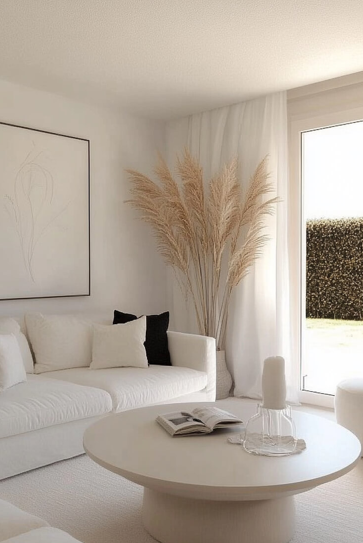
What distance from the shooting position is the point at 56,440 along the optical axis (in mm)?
3150

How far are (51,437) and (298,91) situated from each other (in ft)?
10.9

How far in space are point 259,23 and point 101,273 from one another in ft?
8.10

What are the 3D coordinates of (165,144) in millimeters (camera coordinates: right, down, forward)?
(-160, -1252, 5485)

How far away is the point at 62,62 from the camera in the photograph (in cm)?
378

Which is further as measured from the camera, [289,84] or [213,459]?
[289,84]

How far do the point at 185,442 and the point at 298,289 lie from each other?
2657 millimetres

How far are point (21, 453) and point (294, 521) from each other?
58.7 inches

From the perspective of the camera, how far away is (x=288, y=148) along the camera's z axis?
4735 mm

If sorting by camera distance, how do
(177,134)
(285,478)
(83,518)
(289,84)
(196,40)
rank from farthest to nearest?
(177,134)
(289,84)
(196,40)
(83,518)
(285,478)

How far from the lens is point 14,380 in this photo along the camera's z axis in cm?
332

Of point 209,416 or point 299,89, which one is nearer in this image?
point 209,416

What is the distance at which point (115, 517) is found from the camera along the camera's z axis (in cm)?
250

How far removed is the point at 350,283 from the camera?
4.52 meters

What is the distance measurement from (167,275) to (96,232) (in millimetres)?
976

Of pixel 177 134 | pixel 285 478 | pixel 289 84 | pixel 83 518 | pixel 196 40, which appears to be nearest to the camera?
pixel 285 478

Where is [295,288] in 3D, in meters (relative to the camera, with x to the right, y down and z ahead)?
(0.96, 0.14, 4.72)

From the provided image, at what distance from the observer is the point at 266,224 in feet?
15.6

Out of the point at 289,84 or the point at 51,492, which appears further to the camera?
the point at 289,84

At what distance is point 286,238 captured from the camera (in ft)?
15.3

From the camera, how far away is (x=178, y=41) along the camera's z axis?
3483mm

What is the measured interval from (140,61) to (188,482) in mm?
2894

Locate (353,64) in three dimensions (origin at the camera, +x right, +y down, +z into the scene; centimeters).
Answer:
(122, -148, 401)
